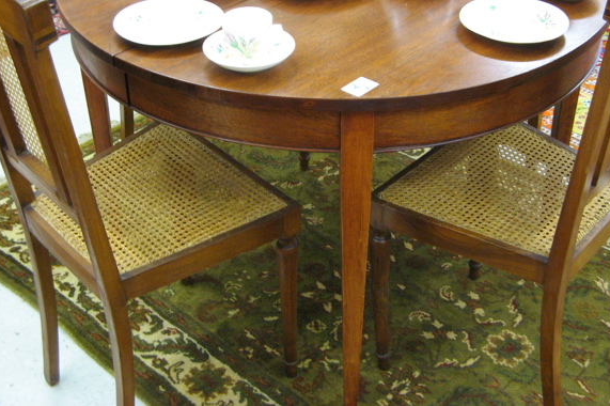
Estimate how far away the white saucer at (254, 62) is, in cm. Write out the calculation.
Opposite edges: (202, 50), (295, 48)
Actual size ~ 15.2 cm
Size in the image = sqrt((295 - 202)**2 + (50 - 48)**2) = 93 px
Focal length ~ 720 px
Distance from the camera = focal length * actual size / size in the image = 720 * 15.2 / 93 = 117.7 cm
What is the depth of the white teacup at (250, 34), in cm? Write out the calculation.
Opposite edges: (221, 29), (273, 29)
Actual size ~ 8.3 cm
Size in the image = 273 - 221 = 52 px
Distance from the camera = focal length * actual size / size in the image = 720 * 8.3 / 52 = 114.9 cm
